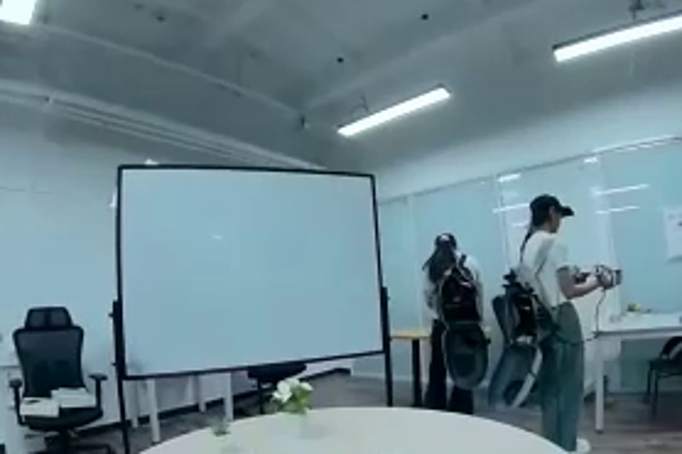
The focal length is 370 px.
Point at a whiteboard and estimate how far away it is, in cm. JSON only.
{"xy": [241, 268], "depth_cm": 158.0}
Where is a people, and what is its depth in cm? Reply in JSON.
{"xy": [452, 285], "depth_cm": 259.4}
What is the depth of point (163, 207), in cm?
148.6
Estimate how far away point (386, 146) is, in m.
4.80
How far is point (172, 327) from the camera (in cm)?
146.3
